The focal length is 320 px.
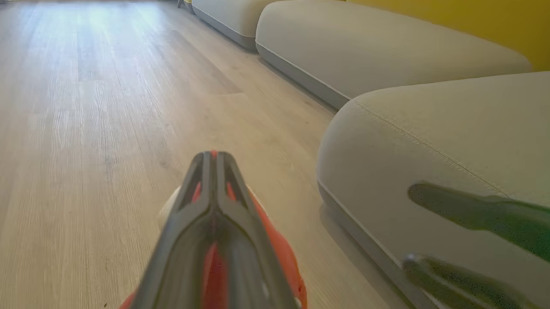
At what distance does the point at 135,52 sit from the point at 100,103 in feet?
2.348

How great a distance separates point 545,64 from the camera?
1310mm

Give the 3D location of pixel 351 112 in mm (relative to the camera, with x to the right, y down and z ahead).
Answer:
(163, -94, 719)

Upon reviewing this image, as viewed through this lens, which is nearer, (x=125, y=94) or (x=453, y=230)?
(x=453, y=230)

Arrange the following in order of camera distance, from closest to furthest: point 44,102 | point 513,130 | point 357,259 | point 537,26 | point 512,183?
point 512,183, point 513,130, point 357,259, point 44,102, point 537,26

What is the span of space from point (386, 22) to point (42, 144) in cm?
142.0

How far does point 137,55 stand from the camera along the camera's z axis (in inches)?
69.50

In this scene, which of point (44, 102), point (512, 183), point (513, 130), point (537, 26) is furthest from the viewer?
point (537, 26)

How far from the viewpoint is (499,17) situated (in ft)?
4.601

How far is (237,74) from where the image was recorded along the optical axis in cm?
170.1

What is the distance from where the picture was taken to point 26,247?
25.81 inches

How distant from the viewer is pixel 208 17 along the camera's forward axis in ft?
7.977

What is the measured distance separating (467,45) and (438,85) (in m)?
0.573

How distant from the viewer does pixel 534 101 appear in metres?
0.743

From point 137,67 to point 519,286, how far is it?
167.2 centimetres

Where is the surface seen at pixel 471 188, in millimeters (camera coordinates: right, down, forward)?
(294, 50, 532)

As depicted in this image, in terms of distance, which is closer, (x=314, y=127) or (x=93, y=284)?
(x=93, y=284)

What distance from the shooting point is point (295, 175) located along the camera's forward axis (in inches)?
40.72

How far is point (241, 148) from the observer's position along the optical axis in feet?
3.635

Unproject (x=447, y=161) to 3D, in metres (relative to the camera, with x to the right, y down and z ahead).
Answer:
(0.275, 0.009, 0.564)

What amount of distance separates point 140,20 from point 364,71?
211.0cm

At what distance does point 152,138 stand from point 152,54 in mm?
952

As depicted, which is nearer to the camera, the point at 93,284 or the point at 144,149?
the point at 93,284
